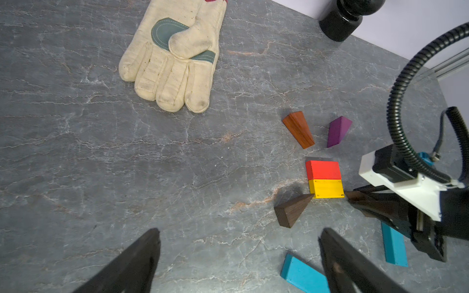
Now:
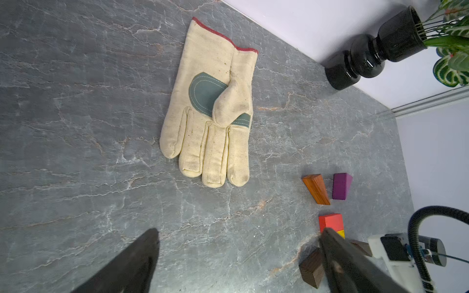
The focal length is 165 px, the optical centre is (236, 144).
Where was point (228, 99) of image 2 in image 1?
[186, 33]
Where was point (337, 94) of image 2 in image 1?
[336, 45]
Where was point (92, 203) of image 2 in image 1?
[55, 108]
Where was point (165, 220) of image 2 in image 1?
[118, 132]
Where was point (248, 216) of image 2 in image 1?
[210, 145]
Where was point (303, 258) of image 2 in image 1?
[280, 201]
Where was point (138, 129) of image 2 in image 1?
[103, 60]
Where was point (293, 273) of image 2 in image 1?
[266, 214]
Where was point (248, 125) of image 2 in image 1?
[211, 61]
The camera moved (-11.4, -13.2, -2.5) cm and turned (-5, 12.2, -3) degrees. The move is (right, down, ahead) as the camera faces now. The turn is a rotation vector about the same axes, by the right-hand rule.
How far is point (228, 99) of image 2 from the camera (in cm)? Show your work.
Same point in image 1: (186, 33)
Lens distortion: small, but non-square pixels can throw off triangulation
Estimated depth ≈ 25.9 cm
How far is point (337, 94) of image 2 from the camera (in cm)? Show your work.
Same point in image 1: (336, 45)
Lens distortion: small, but non-square pixels can throw off triangulation
Estimated depth ≈ 48.3 cm
